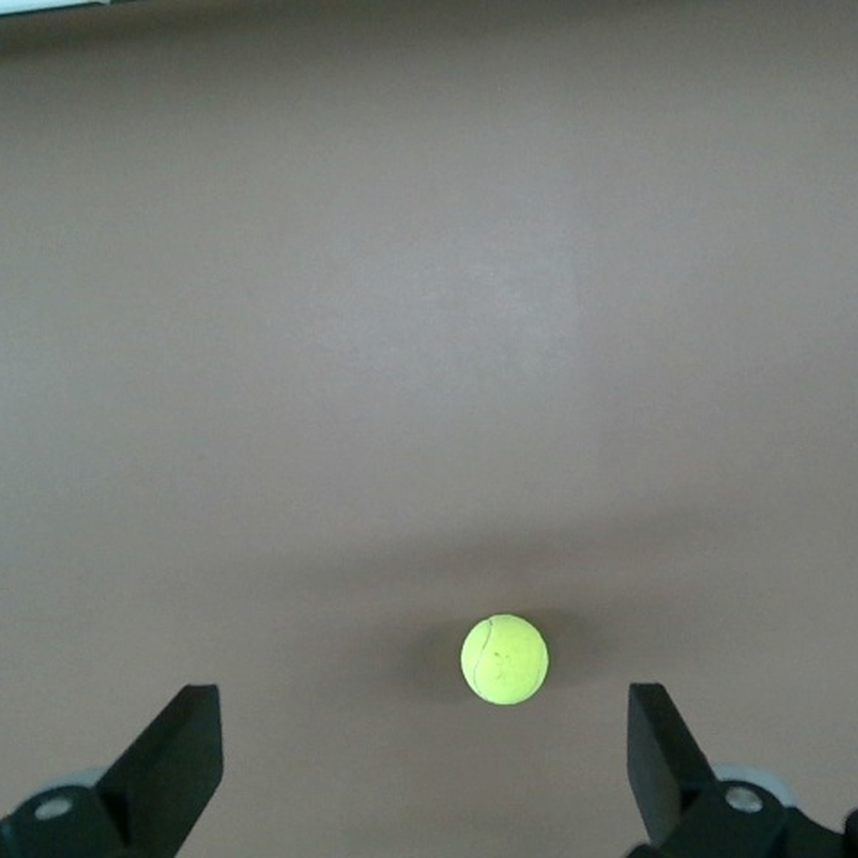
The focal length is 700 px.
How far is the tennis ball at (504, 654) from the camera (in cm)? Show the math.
True size ≈ 6.2 cm
Edge pixels: (504, 615), (504, 703)
Apparent size = 703 - 615 = 88 px
Distance = focal length × true size / apparent size = 700 × 6.2 / 88 = 49.3 cm
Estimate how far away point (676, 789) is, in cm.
11.4
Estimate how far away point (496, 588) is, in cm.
55.7
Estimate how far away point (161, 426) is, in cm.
55.8
